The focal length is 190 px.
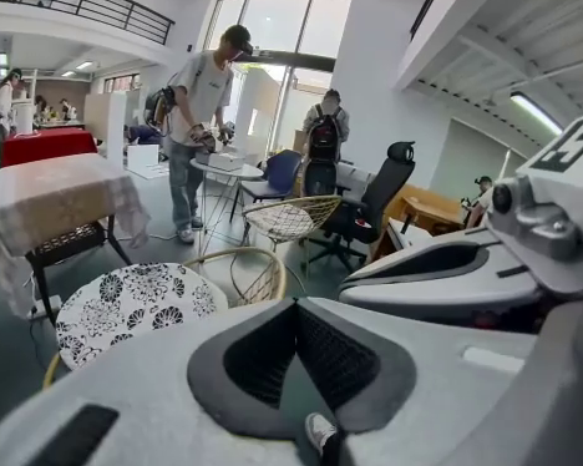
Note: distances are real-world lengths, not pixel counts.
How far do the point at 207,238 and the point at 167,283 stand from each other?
44.41 inches

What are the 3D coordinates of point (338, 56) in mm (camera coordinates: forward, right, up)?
(2546, 882, 3274)

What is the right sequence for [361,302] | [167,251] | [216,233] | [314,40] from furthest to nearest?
[314,40] > [216,233] > [167,251] > [361,302]

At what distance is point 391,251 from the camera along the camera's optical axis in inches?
62.63

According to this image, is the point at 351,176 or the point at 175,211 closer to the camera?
the point at 175,211

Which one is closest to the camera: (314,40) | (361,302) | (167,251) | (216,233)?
(361,302)

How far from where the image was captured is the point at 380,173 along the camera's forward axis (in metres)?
1.460

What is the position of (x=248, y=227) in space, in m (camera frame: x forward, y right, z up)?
(1.625, -0.376, 0.045)

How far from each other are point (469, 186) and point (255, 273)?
4283 mm

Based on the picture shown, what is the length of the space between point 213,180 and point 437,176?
4.152 metres

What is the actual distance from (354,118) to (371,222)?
103.10 inches

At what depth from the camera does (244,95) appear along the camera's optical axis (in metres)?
2.401

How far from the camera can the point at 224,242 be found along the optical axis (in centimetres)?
157.6

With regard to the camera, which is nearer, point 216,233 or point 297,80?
point 216,233

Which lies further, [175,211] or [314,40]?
[314,40]

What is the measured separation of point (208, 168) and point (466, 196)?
4510 millimetres

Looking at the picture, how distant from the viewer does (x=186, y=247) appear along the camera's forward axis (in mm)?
1388

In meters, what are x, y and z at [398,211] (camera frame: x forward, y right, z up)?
(3.220, 1.998, 0.369)

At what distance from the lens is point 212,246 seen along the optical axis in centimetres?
149.7

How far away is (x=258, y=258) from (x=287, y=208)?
0.531 metres

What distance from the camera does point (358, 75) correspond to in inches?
102.46

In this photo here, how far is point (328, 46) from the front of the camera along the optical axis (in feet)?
8.797

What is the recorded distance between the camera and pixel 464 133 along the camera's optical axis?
8.243 feet
